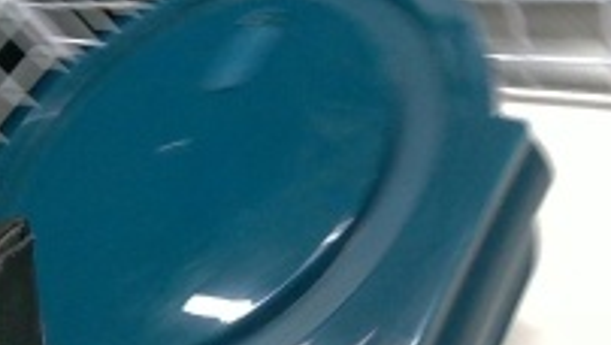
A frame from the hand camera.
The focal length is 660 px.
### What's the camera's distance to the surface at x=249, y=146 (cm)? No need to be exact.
I'd say 15 centimeters.

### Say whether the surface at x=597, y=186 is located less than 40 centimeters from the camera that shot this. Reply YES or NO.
YES

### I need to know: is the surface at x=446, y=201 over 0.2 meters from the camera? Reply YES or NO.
NO

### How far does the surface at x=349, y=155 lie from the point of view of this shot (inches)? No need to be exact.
About 5 inches.

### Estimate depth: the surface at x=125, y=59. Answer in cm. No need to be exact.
19 centimeters, roughly.

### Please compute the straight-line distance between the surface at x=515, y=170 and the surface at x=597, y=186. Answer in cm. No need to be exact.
Close to 8 centimeters.

